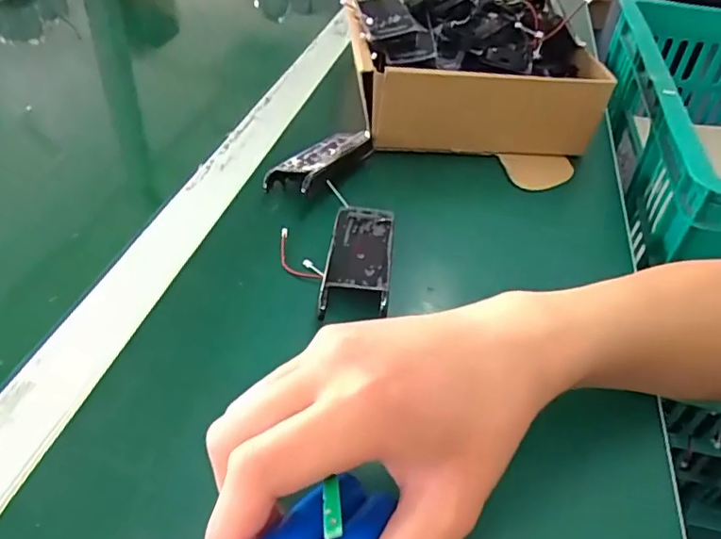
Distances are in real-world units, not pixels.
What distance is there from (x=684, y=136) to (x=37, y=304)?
1208mm

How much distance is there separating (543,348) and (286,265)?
19.5 cm

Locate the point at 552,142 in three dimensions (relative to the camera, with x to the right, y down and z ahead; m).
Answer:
(0.167, -0.110, 0.486)

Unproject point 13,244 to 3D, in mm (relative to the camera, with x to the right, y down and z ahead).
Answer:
(-666, -48, 1073)

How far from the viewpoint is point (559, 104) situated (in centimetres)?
46.3

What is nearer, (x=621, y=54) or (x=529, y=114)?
(x=529, y=114)

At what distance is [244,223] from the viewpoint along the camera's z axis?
15.67 inches

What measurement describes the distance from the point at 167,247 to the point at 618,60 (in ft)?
1.96

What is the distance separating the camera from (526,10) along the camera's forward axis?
51.7 cm

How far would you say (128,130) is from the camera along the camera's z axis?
41.32 inches

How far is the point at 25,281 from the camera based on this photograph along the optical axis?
113.6cm

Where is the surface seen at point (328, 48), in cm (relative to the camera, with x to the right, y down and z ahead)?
(-3.8, -26.9, 67.9)

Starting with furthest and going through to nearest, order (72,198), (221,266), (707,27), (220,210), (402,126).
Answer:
(72,198), (707,27), (402,126), (220,210), (221,266)

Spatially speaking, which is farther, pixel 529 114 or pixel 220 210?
pixel 529 114

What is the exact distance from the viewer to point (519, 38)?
0.51m

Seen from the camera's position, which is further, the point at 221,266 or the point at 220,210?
the point at 220,210

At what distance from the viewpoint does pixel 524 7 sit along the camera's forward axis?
0.52 meters

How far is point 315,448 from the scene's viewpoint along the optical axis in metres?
0.17

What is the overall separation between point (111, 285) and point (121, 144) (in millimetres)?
793

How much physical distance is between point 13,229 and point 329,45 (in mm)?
753

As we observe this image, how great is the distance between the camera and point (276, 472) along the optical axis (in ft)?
0.56

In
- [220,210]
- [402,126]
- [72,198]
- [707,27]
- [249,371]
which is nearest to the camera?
[249,371]

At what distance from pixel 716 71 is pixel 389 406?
734 mm
